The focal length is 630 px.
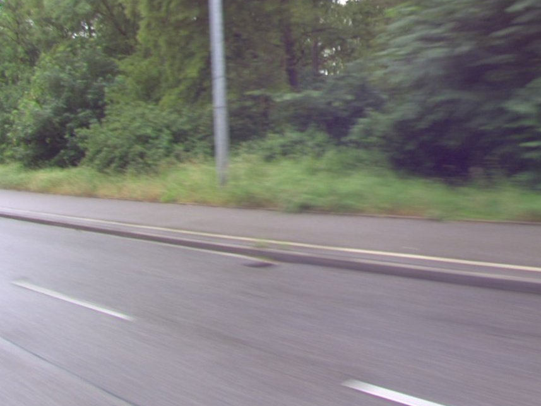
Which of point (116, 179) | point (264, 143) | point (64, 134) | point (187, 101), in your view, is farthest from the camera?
point (64, 134)

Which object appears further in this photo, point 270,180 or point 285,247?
point 270,180

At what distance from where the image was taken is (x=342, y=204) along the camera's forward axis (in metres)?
12.7

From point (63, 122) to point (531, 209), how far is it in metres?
23.8

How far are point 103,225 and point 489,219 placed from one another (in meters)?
9.01

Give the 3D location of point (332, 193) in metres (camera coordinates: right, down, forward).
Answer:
(1.27, -0.20, 12.72)

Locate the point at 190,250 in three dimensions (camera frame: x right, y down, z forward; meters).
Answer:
(-1.33, 0.77, 11.00)

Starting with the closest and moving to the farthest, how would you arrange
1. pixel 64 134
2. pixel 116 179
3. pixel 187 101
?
pixel 116 179, pixel 187 101, pixel 64 134

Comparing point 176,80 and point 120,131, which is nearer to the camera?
point 120,131

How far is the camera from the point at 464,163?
54.0 ft

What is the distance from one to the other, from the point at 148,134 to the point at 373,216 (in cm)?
1276

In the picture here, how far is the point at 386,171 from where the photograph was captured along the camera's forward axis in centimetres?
1522

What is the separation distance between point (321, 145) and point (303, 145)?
697 mm

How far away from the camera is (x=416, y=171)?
1506cm

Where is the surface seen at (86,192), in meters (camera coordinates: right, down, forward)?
(-6.08, -0.35, 21.90)

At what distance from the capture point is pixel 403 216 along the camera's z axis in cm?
1149

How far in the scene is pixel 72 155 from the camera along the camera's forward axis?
29440 mm

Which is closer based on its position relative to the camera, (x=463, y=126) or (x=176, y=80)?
(x=463, y=126)

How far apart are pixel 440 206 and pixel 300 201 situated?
3.54 meters

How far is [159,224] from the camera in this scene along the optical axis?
571 inches

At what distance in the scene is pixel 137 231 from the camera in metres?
13.7

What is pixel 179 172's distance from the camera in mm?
18803

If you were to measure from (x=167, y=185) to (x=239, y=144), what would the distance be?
441 cm
